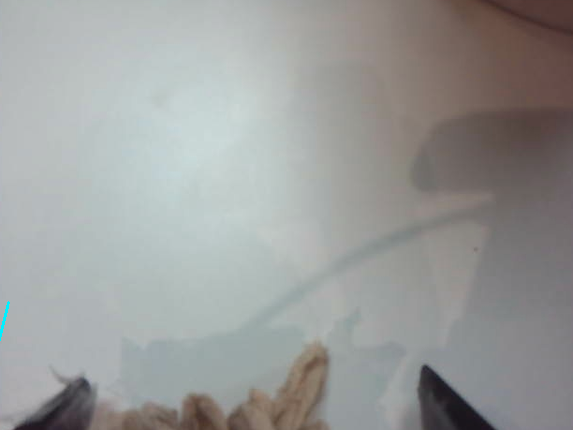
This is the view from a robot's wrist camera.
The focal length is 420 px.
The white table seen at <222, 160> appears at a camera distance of 14.0 cm.
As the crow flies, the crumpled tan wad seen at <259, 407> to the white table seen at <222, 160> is 7.6 cm.
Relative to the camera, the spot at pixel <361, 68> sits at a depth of 15.2 cm.
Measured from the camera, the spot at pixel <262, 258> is 13.2 cm away.
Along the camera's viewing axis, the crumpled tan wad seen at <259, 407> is 11.9 cm out.
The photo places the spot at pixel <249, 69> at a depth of 14.9 cm.
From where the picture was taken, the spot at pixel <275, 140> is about 14.3 cm away.
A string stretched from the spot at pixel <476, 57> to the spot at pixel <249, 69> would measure 8.3 cm.
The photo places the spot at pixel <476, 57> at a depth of 15.6 cm.
